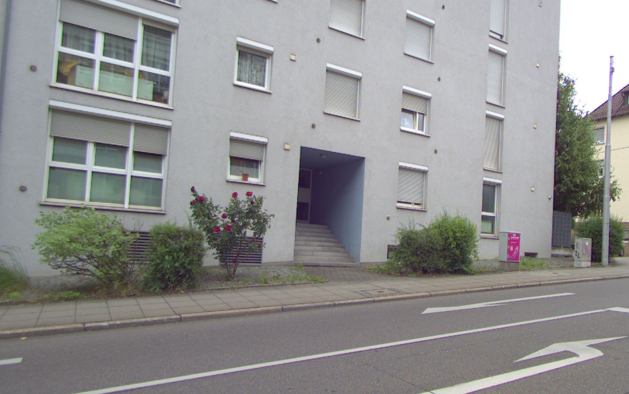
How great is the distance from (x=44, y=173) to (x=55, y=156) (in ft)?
1.61

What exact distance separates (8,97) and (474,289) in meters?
11.9

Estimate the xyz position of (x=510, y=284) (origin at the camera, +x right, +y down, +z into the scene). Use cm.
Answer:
(528, 227, 1122)

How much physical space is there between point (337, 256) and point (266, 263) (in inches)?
114

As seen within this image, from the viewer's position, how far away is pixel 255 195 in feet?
42.9

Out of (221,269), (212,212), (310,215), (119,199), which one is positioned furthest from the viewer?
(310,215)

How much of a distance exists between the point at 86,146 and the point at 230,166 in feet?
12.3

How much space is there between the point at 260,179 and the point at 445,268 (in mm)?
6323

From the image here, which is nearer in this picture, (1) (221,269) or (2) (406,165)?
(1) (221,269)

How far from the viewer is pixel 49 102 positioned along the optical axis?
35.6ft

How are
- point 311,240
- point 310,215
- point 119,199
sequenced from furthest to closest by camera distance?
point 310,215
point 311,240
point 119,199

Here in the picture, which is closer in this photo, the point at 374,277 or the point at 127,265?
the point at 127,265

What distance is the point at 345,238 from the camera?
611 inches

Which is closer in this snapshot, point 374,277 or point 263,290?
point 263,290

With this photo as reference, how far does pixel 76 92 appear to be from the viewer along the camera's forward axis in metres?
11.1

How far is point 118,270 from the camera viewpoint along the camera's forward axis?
30.8 feet

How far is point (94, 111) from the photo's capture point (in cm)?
1130

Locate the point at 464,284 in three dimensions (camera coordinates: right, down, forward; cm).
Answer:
(384, 215, 1073)

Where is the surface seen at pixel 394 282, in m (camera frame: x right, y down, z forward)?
(2.02, 2.08, 10.73)

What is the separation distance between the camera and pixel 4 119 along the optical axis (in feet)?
34.1

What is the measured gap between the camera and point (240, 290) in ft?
30.8

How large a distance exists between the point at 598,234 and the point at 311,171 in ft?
40.8

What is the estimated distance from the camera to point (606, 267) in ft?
48.8
